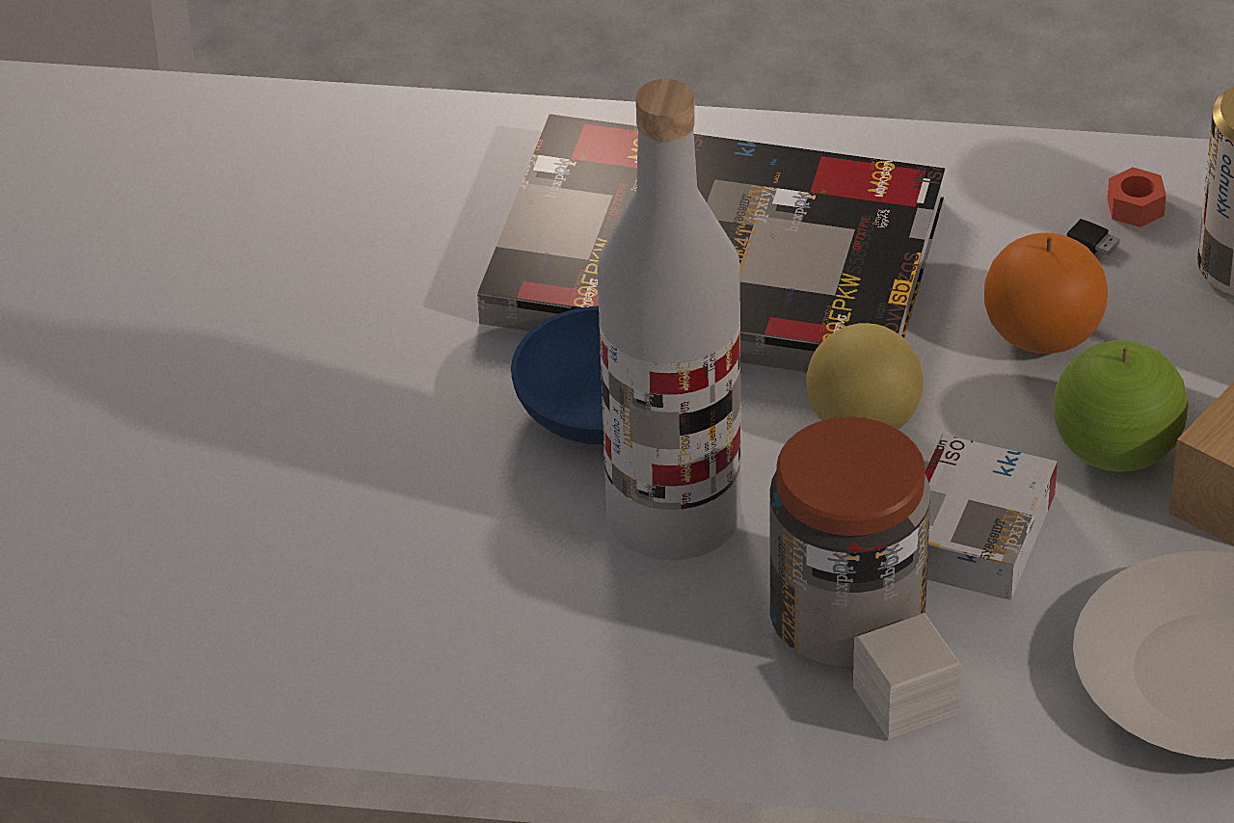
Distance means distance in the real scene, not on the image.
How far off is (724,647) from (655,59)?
194.5 centimetres

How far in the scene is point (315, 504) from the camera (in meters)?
2.230

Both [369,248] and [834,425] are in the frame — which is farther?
[369,248]

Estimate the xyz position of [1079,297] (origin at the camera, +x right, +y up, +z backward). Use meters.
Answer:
(0.266, 0.066, -2.263)

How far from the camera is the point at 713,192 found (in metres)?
2.381

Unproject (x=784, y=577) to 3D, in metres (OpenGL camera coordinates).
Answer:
(0.089, -0.089, -2.101)

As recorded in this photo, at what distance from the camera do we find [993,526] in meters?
2.165

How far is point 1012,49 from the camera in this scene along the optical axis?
4022 millimetres

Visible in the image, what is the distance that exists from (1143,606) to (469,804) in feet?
2.182

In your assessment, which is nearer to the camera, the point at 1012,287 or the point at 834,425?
the point at 834,425

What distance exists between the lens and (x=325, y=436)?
2.270 m

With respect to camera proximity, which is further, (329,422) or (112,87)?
(112,87)

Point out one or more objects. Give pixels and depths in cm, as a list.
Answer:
- jar [846, 536]: 205.9 cm
- ball [865, 376]: 221.0 cm

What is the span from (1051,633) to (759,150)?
414 mm

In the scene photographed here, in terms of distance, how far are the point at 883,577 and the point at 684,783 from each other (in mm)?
151

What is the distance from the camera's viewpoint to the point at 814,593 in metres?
2.089

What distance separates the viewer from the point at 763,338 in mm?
2289

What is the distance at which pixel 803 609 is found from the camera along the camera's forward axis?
6.900 ft
